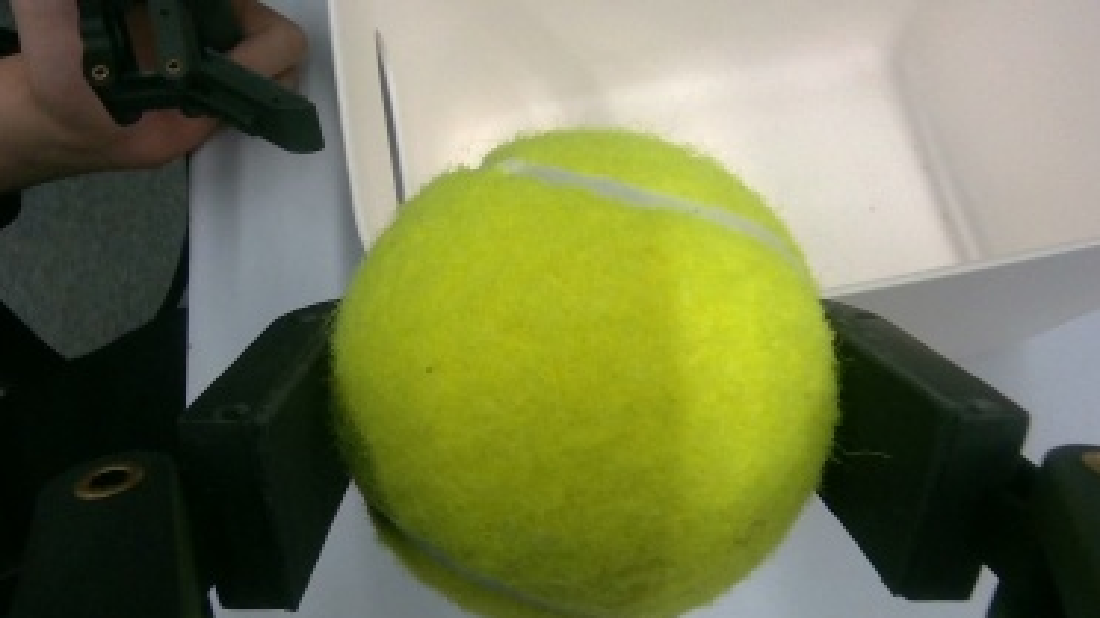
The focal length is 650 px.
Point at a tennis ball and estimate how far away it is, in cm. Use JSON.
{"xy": [584, 365], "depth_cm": 6.8}
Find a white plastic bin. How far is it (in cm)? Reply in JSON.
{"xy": [932, 125], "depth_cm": 29.4}
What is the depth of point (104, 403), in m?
0.393
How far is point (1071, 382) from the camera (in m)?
0.265
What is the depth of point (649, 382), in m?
0.068
